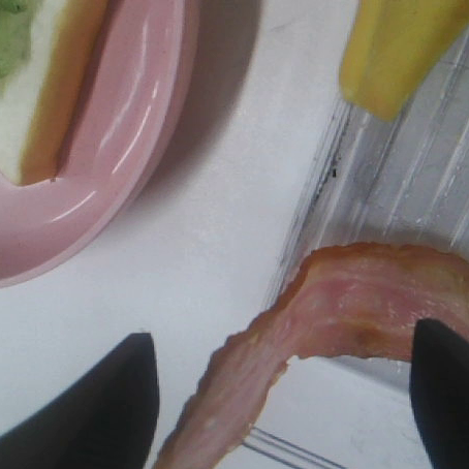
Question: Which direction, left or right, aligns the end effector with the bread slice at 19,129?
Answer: Left

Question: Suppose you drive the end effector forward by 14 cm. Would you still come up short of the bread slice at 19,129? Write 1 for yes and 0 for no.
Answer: 0

